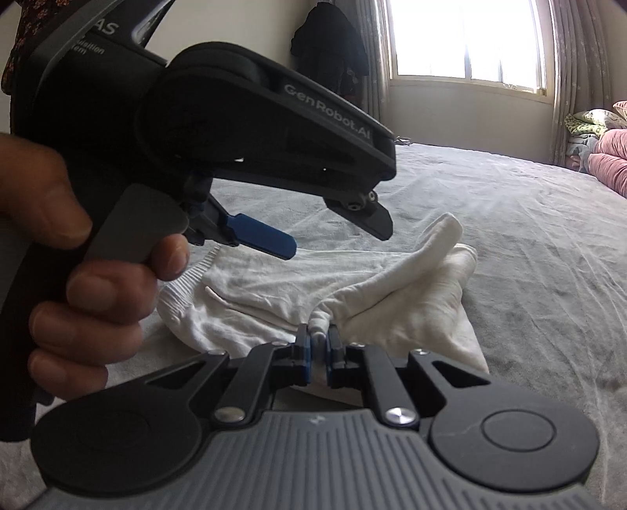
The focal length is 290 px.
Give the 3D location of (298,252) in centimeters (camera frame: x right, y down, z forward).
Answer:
(-1.6, -0.8, 28.2)

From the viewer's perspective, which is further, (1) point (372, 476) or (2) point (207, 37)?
(2) point (207, 37)

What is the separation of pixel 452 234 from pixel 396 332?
82mm

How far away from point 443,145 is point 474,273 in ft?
7.370

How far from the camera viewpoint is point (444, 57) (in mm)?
1861

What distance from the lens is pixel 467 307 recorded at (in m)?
0.214

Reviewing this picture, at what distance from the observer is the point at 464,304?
0.714 feet

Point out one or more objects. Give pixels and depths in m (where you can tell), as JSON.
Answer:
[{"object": "white cotton garment", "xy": [392, 297]}, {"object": "grey wrinkled bedsheet", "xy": [528, 219], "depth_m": 0.384}]

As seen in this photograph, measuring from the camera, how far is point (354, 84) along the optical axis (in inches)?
80.72

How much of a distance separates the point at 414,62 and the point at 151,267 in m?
2.737

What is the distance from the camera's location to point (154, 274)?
97 millimetres

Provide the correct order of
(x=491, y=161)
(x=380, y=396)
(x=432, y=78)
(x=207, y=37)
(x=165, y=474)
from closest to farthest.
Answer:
(x=165, y=474) < (x=380, y=396) < (x=491, y=161) < (x=207, y=37) < (x=432, y=78)

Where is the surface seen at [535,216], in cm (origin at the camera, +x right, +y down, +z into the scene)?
(38.4, -7.7, 39.9)

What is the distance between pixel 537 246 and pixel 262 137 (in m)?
0.376

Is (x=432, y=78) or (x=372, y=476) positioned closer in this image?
(x=372, y=476)

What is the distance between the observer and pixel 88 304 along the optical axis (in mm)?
68

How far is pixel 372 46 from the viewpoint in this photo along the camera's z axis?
1.877 metres

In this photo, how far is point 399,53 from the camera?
202.5cm
